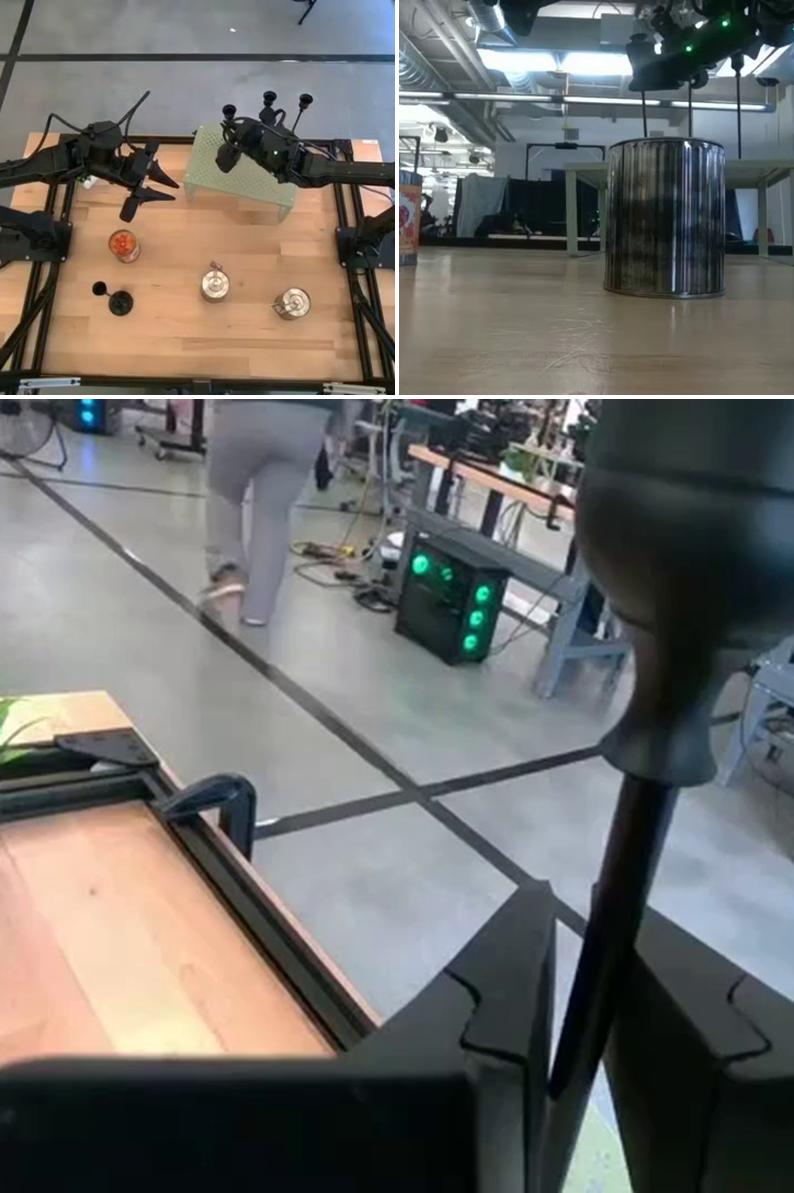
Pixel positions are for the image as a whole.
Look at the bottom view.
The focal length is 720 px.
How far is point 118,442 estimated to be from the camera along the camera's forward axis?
5747mm

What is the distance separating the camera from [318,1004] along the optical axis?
1.454 ft

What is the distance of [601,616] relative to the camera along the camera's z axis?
347.5 centimetres

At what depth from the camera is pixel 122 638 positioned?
9.739ft

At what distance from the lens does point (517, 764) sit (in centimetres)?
269.0

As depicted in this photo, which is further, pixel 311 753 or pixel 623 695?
pixel 623 695

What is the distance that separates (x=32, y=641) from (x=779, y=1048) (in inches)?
122.66

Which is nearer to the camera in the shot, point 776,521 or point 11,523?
point 776,521

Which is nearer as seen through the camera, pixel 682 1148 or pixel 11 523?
pixel 682 1148

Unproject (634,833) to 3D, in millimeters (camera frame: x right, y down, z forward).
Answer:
(27, 4, 78)

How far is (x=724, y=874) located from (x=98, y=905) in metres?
2.167

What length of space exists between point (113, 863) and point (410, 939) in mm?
1289

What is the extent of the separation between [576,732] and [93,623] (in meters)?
2.013

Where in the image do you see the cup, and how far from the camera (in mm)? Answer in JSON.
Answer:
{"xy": [753, 532], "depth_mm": 61}

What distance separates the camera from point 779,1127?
0.047m

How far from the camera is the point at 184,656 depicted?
115.60 inches

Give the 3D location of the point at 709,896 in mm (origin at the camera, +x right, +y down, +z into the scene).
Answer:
(971, 313, 2112)

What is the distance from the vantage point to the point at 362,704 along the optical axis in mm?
2874
